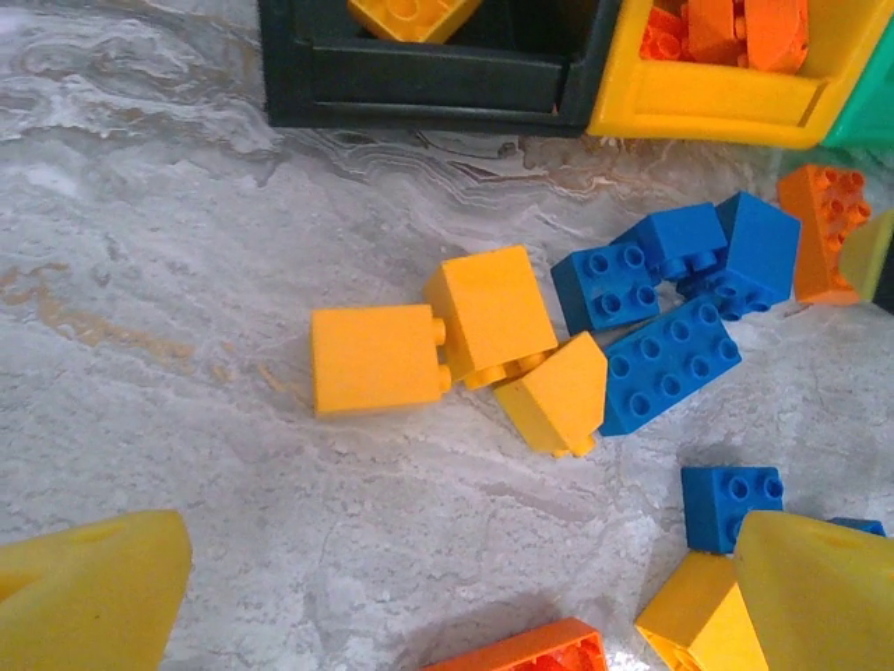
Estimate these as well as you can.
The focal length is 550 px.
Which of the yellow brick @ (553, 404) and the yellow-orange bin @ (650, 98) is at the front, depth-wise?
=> yellow brick
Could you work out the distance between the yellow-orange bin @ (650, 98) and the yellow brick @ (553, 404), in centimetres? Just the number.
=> 12.7
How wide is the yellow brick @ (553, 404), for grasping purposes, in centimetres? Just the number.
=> 3.8
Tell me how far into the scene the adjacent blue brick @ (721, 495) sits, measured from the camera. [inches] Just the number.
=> 8.1
